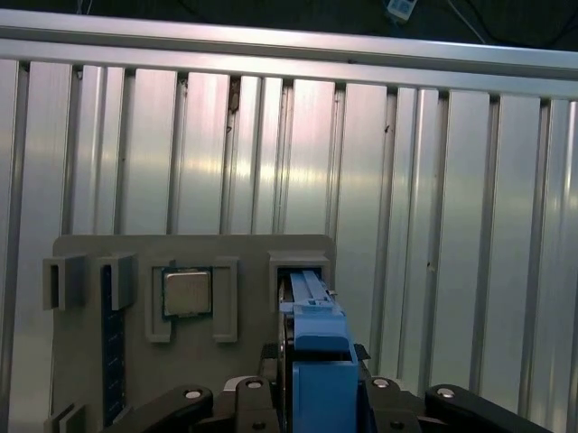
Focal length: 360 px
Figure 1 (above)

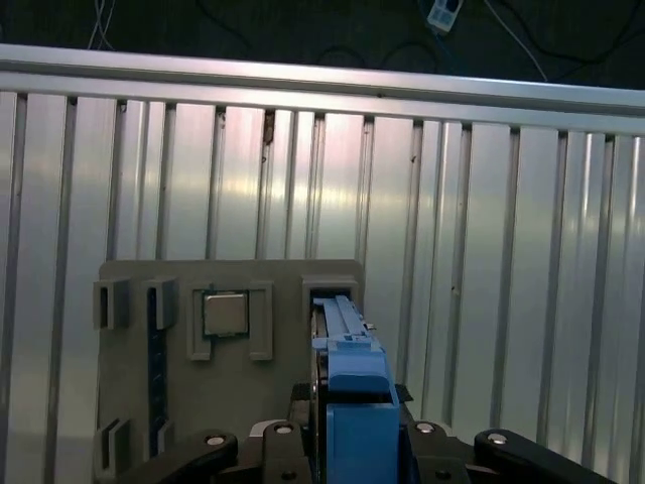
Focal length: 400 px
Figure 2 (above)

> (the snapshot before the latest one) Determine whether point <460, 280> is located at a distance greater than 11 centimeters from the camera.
Yes
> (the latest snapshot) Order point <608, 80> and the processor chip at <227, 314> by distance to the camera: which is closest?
processor chip at <227, 314>
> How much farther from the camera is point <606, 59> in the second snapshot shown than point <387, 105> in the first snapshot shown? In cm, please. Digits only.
89.5
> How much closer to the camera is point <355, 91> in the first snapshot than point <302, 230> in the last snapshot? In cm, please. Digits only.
4.9
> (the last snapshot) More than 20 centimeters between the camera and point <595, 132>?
Yes
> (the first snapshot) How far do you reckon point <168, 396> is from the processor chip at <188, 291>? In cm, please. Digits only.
15.3
